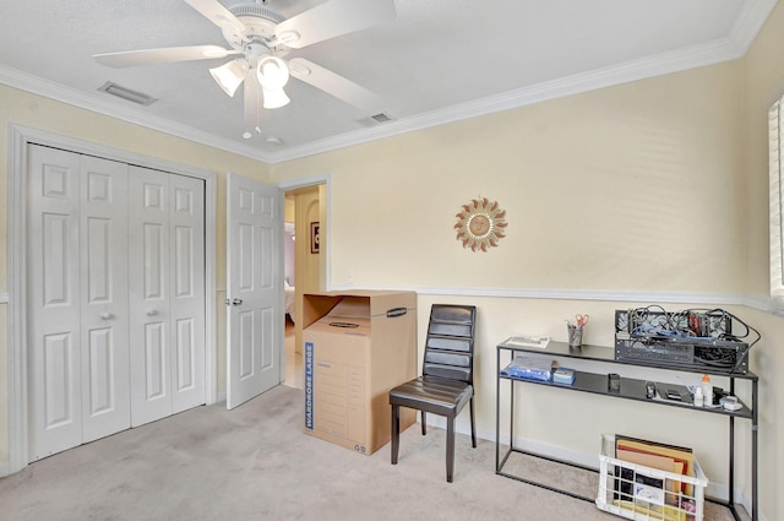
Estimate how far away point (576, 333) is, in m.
2.304
